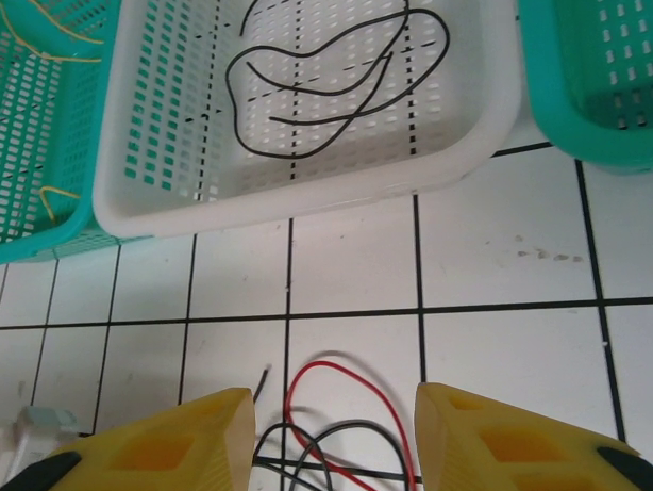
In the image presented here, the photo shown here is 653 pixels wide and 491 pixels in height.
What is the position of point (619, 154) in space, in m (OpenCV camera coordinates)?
(0.105, -0.032, 0.150)

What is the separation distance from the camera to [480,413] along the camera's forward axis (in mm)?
75

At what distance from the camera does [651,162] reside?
0.488ft

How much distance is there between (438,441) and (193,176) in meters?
0.305

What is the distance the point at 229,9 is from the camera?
400 millimetres

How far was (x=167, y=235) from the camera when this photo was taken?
0.815 ft

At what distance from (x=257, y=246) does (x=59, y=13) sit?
0.411m

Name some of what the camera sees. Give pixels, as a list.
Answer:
- black cable (331,43)
- red cable (357,376)

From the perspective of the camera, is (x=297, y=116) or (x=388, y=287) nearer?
(x=388, y=287)

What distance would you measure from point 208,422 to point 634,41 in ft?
1.033

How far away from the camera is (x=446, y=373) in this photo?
0.836 ft

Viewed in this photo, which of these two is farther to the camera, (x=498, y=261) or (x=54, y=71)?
(x=54, y=71)

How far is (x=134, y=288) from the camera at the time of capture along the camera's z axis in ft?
1.291

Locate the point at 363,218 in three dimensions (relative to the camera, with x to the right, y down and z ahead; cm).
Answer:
(2.7, -1.9, 30.7)

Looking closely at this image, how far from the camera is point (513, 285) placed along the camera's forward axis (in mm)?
251

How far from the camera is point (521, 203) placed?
10.27 inches

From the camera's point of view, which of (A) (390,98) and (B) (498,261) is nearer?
(B) (498,261)

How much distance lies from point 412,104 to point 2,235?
1.444 feet
